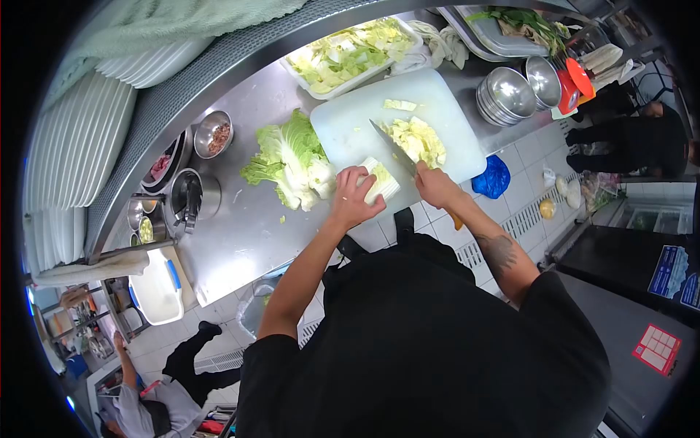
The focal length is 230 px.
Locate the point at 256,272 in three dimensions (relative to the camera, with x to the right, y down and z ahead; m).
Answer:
(-0.322, 0.137, 0.587)

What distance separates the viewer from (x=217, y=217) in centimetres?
57.2

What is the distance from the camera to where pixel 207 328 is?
1.444 m

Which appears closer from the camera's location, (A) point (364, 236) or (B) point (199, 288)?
(B) point (199, 288)

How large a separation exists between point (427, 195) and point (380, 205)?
0.355 feet

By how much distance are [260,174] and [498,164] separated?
136.9 centimetres

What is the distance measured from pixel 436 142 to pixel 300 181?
35.5 cm

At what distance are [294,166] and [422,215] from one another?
1024mm

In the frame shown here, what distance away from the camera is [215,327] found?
145.9cm

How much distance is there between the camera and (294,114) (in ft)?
1.779

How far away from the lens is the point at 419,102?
1.761ft

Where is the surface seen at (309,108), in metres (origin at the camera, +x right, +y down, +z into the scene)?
(-0.158, -0.315, 0.541)

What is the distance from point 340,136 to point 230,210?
37.8 cm

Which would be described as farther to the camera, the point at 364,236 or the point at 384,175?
the point at 364,236

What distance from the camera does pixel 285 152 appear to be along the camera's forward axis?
0.524 m

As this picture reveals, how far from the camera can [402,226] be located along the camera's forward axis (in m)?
1.392

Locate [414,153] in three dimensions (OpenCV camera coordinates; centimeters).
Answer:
(10.9, -16.6, 50.1)

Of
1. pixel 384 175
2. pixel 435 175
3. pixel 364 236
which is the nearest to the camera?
pixel 435 175

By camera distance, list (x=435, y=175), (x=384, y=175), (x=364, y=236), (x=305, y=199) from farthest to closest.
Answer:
(x=364, y=236) → (x=305, y=199) → (x=384, y=175) → (x=435, y=175)

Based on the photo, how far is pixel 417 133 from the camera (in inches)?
19.54

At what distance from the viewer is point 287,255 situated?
1.922 feet

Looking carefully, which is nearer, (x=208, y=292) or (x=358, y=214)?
(x=358, y=214)

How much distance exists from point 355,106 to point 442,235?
3.647ft
